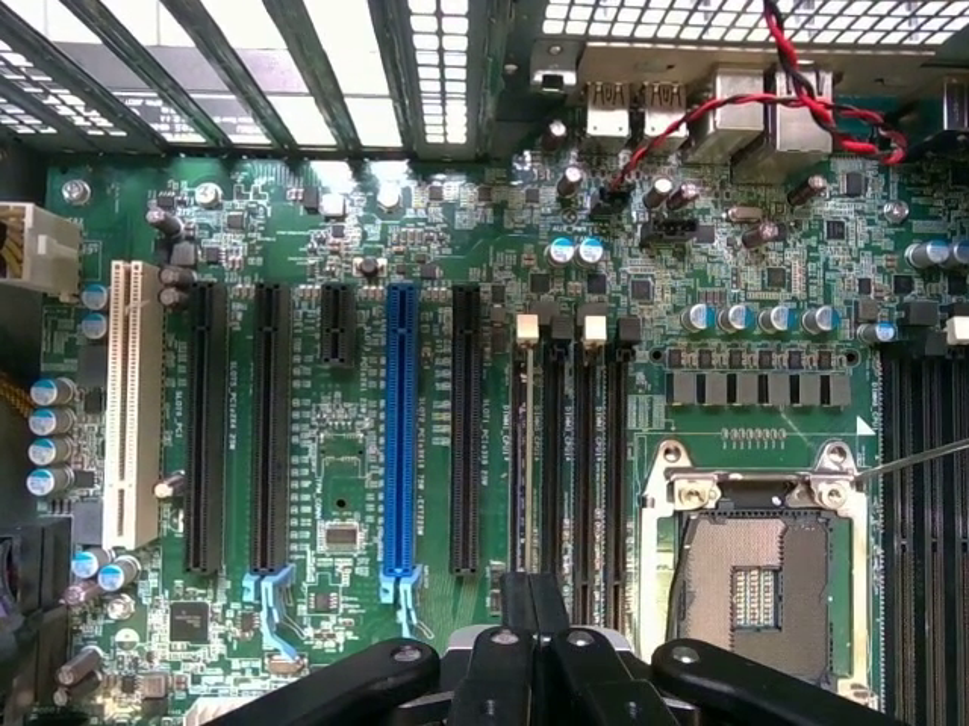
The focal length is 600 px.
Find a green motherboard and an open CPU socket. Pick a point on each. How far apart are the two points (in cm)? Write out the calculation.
Green motherboard: at (350, 499), depth ≈ 19.2 cm
Open CPU socket: at (751, 567), depth ≈ 19.4 cm
Offset in the image plane ≈ 13.3 cm
Depth offset = 19.4 - 19.2 = 0.2 cm
Distance = √(offset in the image plane² + depth offset²) = √(13.3² + 0.2²) = 13.3 cm
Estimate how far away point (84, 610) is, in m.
0.19
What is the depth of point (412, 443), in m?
0.18
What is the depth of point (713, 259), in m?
0.20
